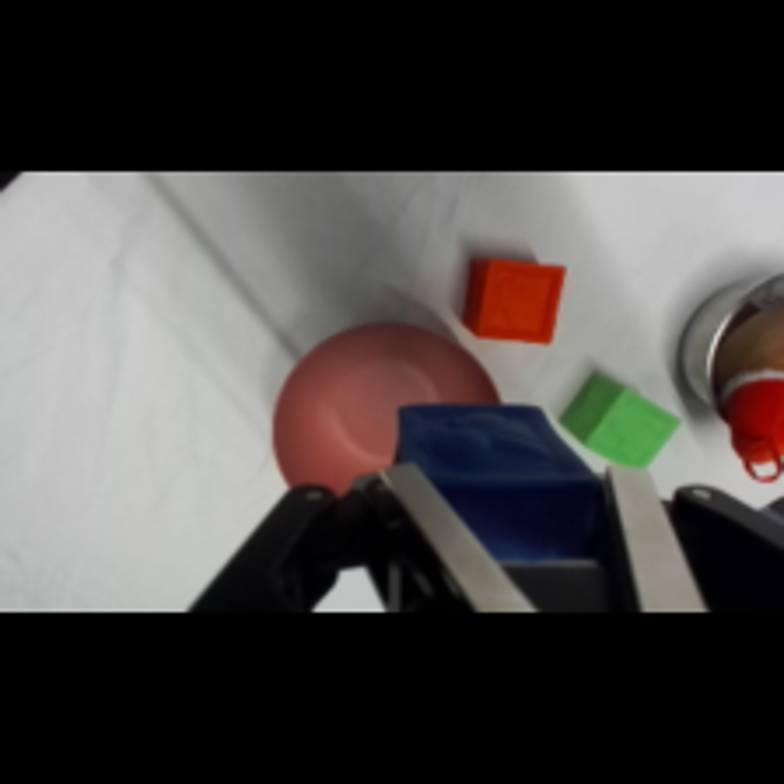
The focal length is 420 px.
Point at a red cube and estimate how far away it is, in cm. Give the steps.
Pixel: (516, 299)
Edge pixels: (509, 337), (517, 260)
Apparent span = √((517 - 509)² + (337 - 260)²) = 77 px
Actual span ≈ 5.2 cm
Depth = focal length · actual span / apparent span = 420 · 5.2 / 77 = 28.4 cm
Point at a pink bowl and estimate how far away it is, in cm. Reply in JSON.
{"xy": [358, 407], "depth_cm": 36.3}
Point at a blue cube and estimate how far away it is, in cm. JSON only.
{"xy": [498, 484], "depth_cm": 11.9}
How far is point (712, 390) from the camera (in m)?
0.332
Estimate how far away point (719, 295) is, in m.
0.344
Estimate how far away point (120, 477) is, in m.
0.375
